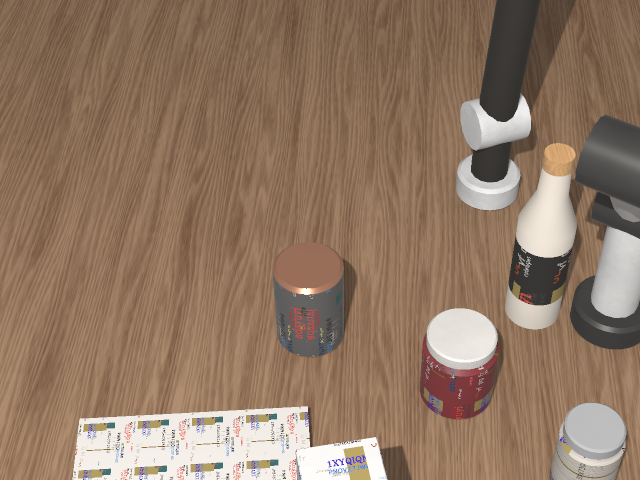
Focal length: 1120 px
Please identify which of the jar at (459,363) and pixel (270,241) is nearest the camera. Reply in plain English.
Pretty sure it's the jar at (459,363).

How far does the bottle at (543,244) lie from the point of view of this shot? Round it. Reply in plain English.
Roughly 1.1 metres.

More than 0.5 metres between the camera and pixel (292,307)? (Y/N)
Y

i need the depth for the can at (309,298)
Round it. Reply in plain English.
Maybe 1.1 metres.

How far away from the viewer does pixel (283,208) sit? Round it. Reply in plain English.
It's 1.4 metres away.

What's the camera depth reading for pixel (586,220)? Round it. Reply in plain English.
Approximately 1.3 metres.

